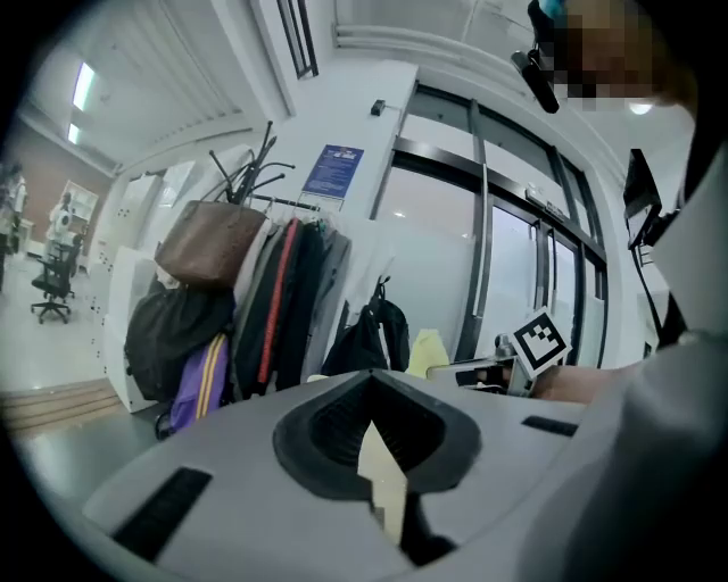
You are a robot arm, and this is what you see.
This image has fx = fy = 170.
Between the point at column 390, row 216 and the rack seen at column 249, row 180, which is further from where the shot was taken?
The point at column 390, row 216, I'd say.
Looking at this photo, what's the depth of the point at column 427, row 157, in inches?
Close to 50.8 inches.
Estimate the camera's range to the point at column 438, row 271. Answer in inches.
The depth is 50.6 inches.
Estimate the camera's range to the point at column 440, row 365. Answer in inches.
The camera is 9.4 inches from the point at column 440, row 365.
